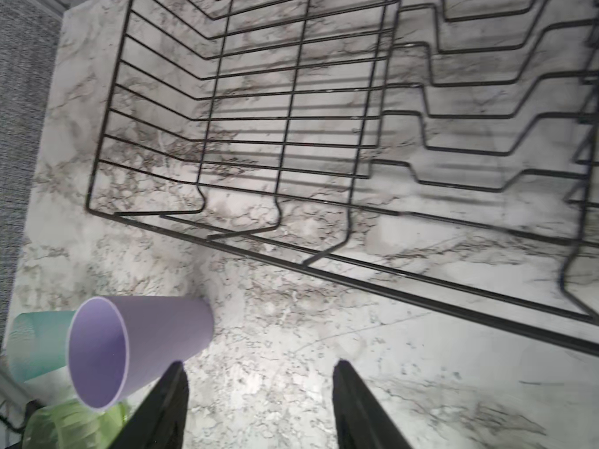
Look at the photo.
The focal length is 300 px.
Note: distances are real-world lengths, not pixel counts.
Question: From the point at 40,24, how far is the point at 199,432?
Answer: 83.6 cm

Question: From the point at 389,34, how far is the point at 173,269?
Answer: 35.2 cm

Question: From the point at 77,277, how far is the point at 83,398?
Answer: 29.2 cm

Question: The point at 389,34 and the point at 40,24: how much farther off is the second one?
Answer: 27.2 cm

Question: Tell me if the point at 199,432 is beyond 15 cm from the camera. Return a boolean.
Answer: true

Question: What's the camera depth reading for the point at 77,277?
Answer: 45.0 cm

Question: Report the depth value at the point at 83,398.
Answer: 23.5 cm

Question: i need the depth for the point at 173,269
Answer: 37.4 cm

